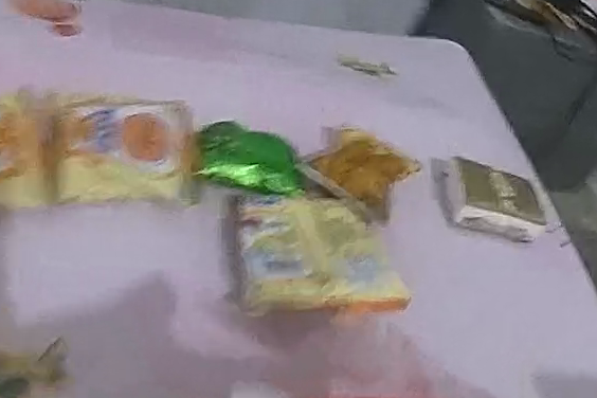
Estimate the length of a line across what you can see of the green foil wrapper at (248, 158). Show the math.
Physical size ≈ 6.8 cm
Edge pixels: (196, 147), (300, 169)
Size in pixels = √((300 − 196)² + (169 − 147)²) = 106 px
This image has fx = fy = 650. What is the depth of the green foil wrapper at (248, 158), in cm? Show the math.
Depth = focal length × physical size / size in pixels = 650 × 6.8 / 106 = 41.7 cm
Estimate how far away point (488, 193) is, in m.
0.48
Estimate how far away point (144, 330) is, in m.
0.31
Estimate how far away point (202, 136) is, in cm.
39.6
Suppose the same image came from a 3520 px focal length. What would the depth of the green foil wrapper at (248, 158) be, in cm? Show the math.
Depth = focal length × physical size / size in pixels = 3520 × 6.8 / 106 = 225.8 cm
